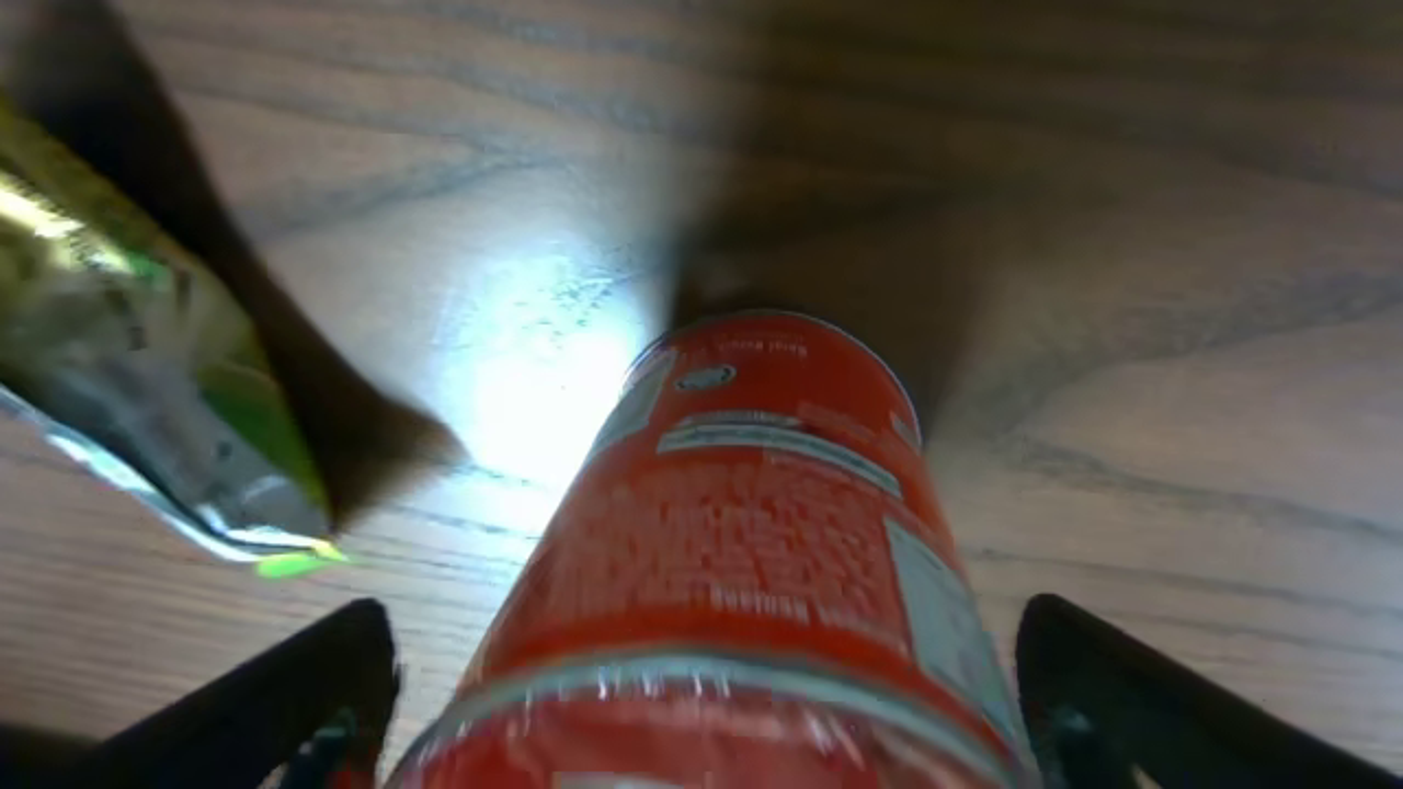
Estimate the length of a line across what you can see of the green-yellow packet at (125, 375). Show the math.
True span ≈ 4.3 cm
Opposite edges: (61, 448), (214, 274)
Span in the image = √((214 - 61)² + (448 - 274)²) = 232 px
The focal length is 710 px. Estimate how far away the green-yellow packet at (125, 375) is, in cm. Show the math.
Distance = focal length · true span / span in the image = 710 · 4.3 / 232 = 13.2 cm
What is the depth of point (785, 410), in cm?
10.0
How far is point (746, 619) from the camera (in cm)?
6.4
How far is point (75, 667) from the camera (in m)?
0.211
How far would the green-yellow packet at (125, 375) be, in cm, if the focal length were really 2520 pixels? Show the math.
Distance = focal length · true span / span in the image = 2520 · 4.3 / 232 = 46.7 cm
